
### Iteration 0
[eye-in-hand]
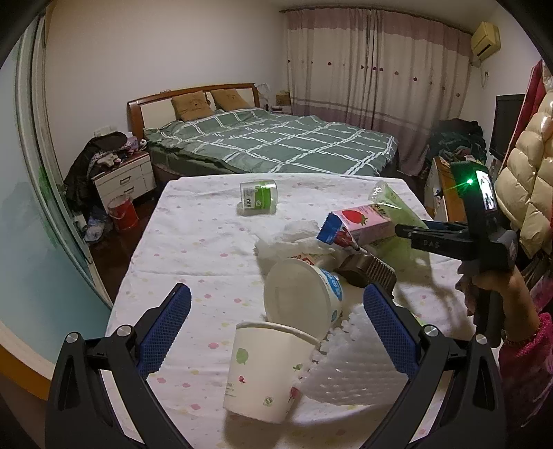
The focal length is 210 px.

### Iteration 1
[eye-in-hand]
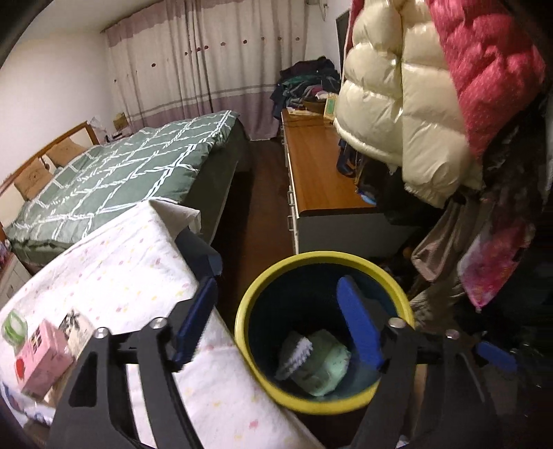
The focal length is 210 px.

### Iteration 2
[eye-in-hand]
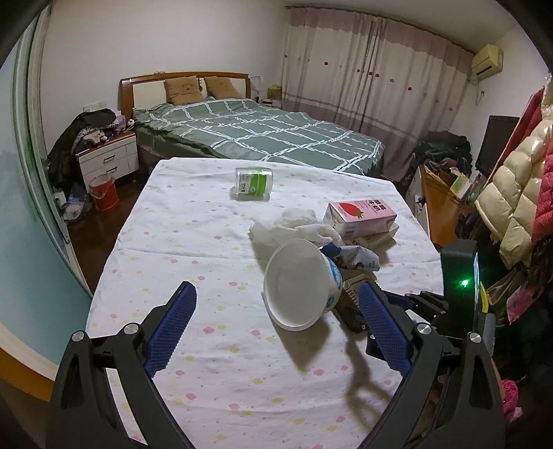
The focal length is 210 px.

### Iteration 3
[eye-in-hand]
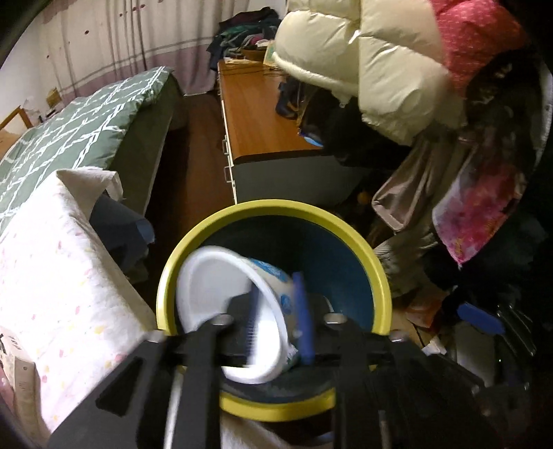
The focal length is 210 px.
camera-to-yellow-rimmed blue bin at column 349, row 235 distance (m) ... 0.24
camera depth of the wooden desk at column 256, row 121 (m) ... 0.64
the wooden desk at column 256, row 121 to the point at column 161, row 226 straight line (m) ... 0.84
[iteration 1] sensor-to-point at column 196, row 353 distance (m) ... 0.18
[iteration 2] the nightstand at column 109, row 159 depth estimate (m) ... 1.37
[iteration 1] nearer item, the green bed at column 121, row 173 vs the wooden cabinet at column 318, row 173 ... wooden cabinet
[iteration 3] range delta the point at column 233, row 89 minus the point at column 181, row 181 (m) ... -0.49
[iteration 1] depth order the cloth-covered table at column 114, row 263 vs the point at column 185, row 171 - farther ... point at column 185, row 171
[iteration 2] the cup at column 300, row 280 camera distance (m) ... 0.22
